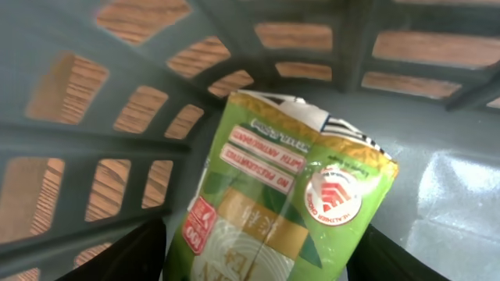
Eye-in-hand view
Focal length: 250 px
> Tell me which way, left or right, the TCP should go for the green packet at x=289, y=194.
right
